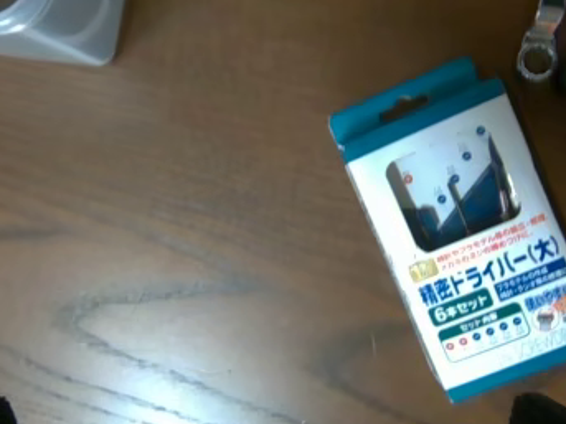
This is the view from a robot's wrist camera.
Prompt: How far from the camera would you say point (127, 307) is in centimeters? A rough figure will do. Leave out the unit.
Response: 28

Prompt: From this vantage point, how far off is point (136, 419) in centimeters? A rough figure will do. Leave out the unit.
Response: 28

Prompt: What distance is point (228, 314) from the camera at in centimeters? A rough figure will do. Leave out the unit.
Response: 28

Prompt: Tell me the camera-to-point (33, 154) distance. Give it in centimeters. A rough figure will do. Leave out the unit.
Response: 28

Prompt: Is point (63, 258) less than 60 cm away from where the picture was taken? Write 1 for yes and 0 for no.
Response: 1

